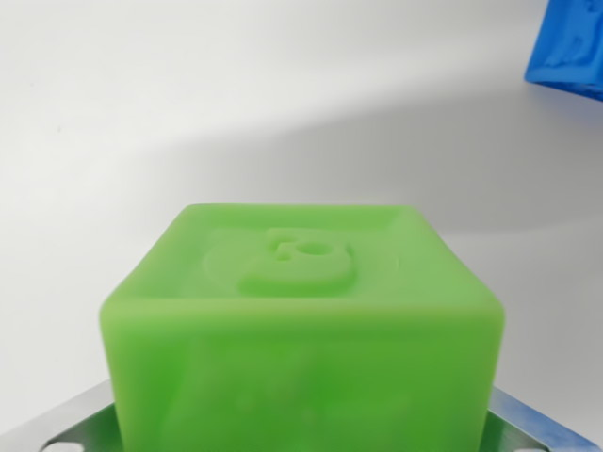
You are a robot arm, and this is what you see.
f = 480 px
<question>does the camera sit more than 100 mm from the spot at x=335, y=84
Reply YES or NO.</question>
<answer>YES</answer>
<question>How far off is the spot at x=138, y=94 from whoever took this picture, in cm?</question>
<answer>19.5 cm</answer>
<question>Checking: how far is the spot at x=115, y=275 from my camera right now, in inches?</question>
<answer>8.6 in</answer>
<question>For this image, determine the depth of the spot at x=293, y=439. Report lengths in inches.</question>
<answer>3.1 in</answer>
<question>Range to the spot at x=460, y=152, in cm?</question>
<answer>20.2 cm</answer>
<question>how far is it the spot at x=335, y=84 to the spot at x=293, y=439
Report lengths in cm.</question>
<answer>14.9 cm</answer>
